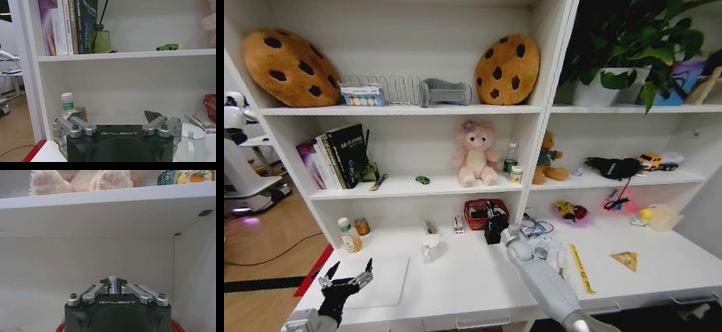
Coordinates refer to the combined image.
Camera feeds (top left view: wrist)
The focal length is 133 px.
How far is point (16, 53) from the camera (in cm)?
410.0
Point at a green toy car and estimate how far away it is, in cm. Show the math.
Location: (167, 47)
Endpoints: (156, 47), (178, 46)
Size in pixels = √((178 - 156)² + (47 - 46)²) = 22 px
Real size ≈ 8.1 cm
Depth = focal length × real size / size in pixels = 133 × 8.1 / 22 = 49.0 cm
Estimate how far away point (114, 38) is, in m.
0.666
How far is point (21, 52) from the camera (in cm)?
72.2
